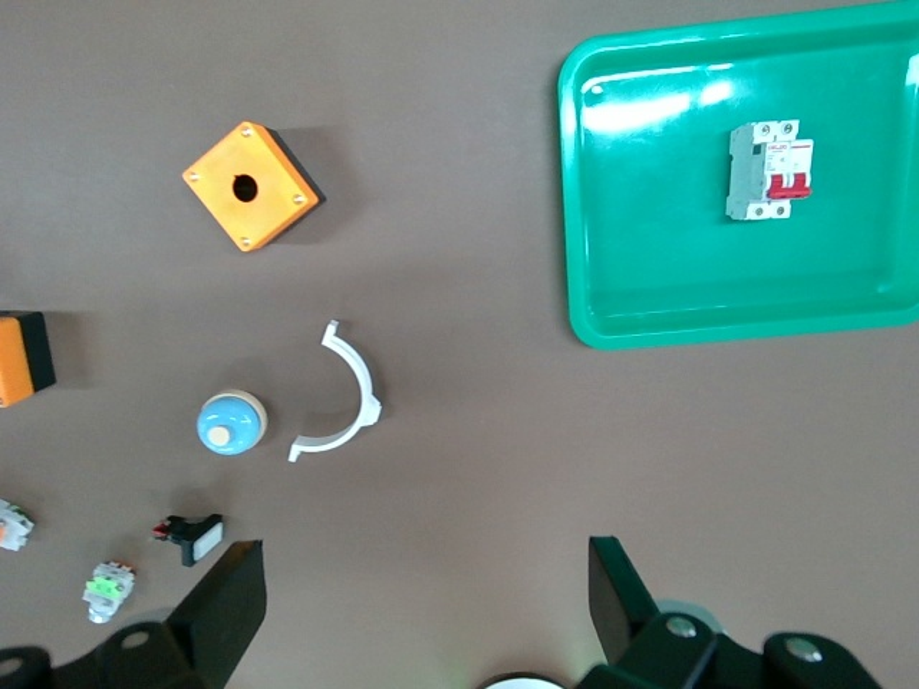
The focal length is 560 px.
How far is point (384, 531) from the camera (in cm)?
60.5
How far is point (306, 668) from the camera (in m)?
0.660
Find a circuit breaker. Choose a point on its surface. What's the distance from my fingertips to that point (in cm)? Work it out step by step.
Where the fingertips would meet: pixel (426, 549), depth ≈ 16.4 cm
Circuit breaker: pixel (770, 161), depth ≈ 43.2 cm
Forward = object depth - fingertip depth = 43.2 - 16.4 = 26.8 cm
Right of the fingertips ≈ 25.2 cm
Down from the fingertips ≈ -20.5 cm
Total distance = sqrt(forward^2 + right^2 + down^2) = sqrt(26.8^2 + 25.2^2 + (-20.5)^2) = 42.1 cm
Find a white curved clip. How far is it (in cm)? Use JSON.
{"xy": [371, 408], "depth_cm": 54.7}
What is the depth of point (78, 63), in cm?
48.0
